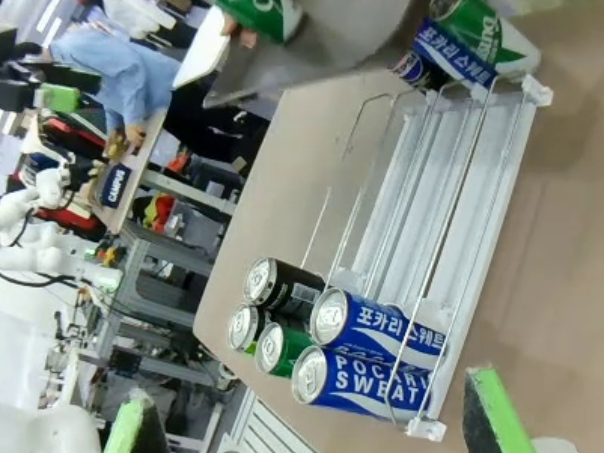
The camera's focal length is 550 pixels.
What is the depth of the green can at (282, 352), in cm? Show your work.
Physical size ≈ 4.9 cm
Edges: (276, 375), (289, 328)
Apparent size = √((289 − 276)² + (375 − 328)²) = 49 px
Depth = focal length × physical size ÷ apparent size = 550 × 4.9 ÷ 49 = 55.0 cm
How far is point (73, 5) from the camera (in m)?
4.044
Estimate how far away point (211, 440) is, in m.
2.811
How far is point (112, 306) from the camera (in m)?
2.312
